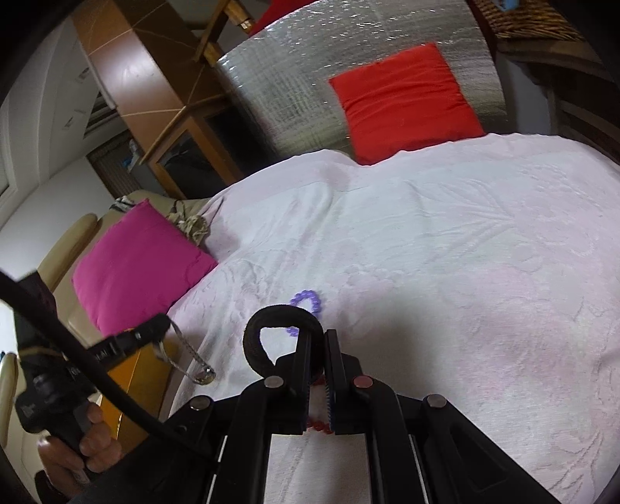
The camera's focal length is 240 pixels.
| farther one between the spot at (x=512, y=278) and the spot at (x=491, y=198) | The spot at (x=491, y=198). |
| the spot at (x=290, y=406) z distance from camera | 6.8 centimeters. |
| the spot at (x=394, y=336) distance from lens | 19.3 centimeters. |
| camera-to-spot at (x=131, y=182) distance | 325.7 centimeters. |
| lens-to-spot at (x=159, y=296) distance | 47.9 centimeters. |
